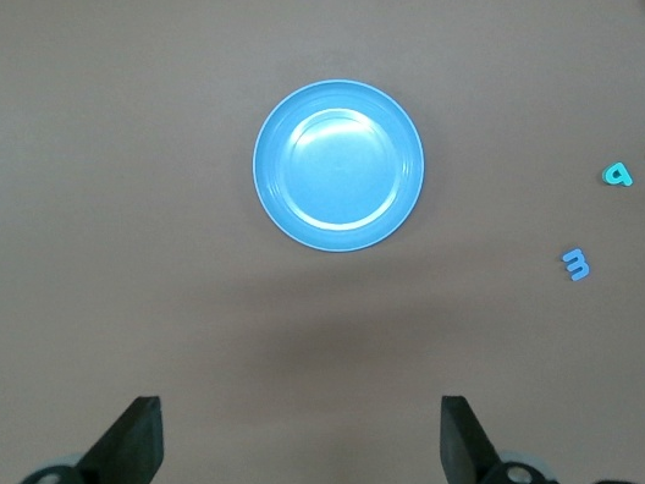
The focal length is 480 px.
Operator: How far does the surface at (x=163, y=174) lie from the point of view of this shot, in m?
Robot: Approximately 0.577 m.
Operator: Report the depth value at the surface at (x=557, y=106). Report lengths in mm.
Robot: It's roughly 547 mm from the lens.
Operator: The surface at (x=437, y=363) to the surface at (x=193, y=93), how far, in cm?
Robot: I'd say 44.9 cm.
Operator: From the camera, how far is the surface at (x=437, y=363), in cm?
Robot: Its depth is about 60.3 cm.
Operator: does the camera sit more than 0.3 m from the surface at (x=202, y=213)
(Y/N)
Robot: Y
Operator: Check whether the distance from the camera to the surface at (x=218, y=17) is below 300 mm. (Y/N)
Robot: N
